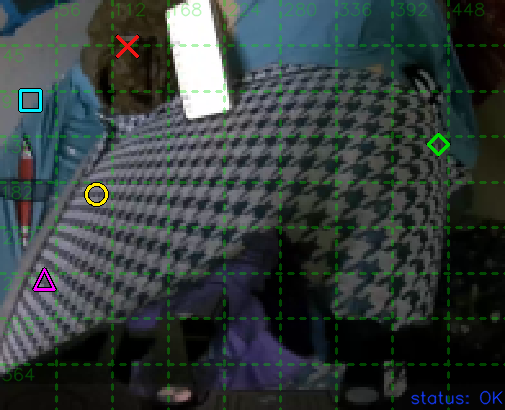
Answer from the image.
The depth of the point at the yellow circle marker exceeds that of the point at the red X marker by three inches.
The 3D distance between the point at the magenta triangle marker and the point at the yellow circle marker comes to six inches.
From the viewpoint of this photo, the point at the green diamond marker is eleven inches away.
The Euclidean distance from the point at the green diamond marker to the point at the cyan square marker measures thirty inches.
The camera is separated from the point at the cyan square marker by twenty-two inches.
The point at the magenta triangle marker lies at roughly fifteen inches from the camera.
